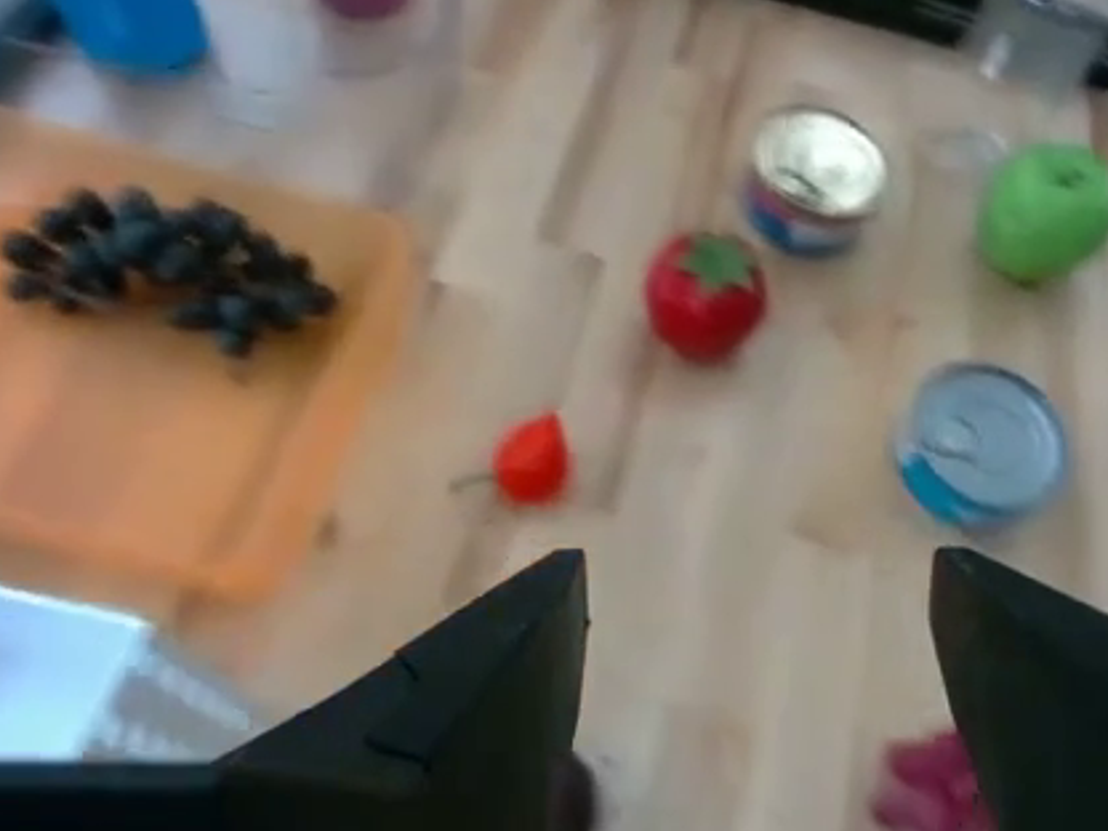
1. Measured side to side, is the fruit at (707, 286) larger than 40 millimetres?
Yes
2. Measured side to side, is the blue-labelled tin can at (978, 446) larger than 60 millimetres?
Yes
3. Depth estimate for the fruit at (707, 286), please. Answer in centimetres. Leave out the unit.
43.0
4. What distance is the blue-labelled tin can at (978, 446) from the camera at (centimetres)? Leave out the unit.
44.5
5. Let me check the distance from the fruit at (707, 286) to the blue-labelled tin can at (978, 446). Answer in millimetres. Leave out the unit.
163
